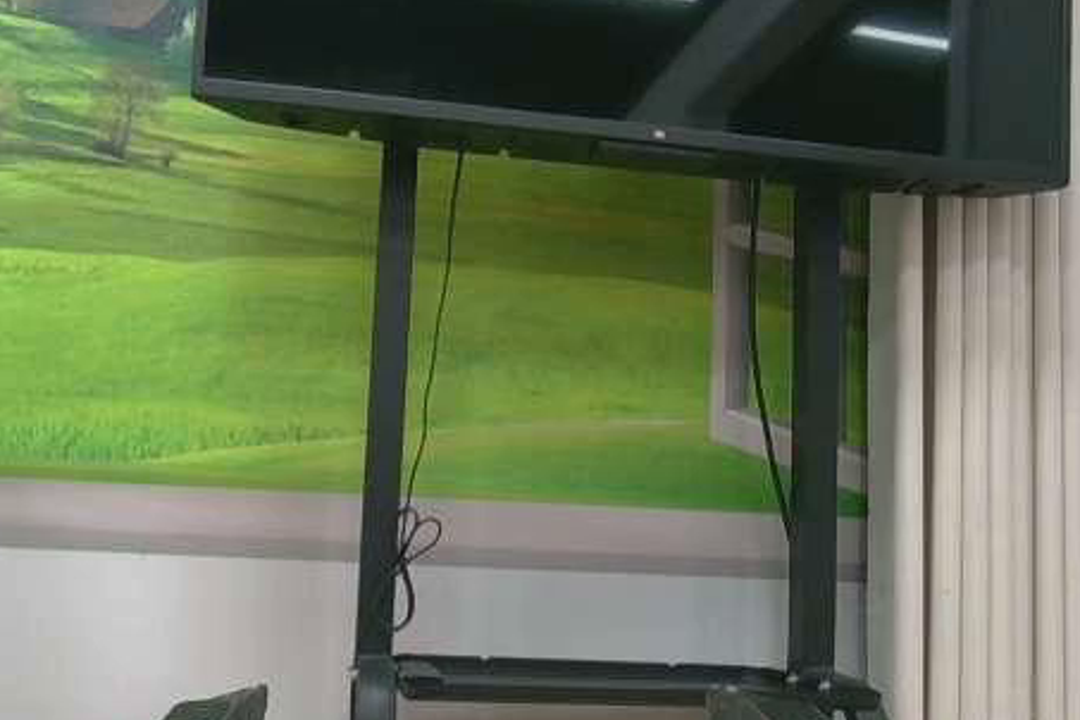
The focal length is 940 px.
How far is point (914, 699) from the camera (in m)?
1.069
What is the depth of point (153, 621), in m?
1.126
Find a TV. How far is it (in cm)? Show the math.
Location: (871, 48)
Edge pixels: (199, 52), (1069, 52)
Apparent size = 1069 - 199 = 870 px
Physical size ≈ 94.7 cm
Distance from the camera = focal length × physical size / apparent size = 940 × 94.7 / 870 = 102.3 cm
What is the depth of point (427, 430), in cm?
117.3
